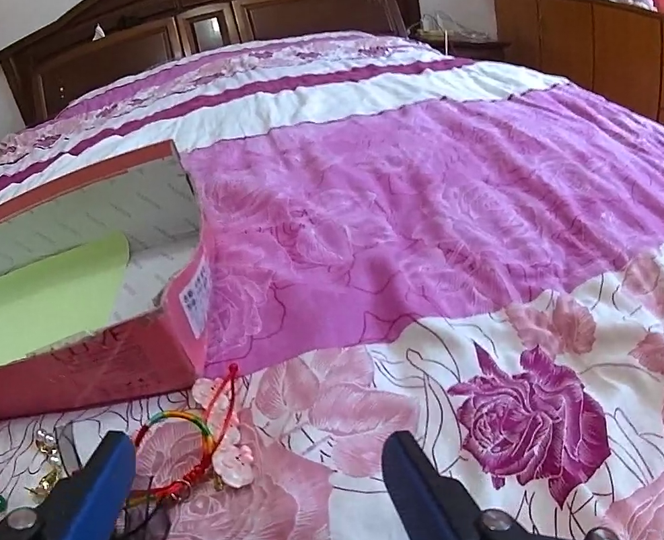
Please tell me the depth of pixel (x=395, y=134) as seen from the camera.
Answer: 45.9 cm
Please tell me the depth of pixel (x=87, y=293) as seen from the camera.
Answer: 27.8 cm
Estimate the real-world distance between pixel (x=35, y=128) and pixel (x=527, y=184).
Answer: 156.2 cm
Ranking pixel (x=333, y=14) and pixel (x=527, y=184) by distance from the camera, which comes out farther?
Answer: pixel (x=333, y=14)
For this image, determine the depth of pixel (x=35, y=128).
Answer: 117.6 cm
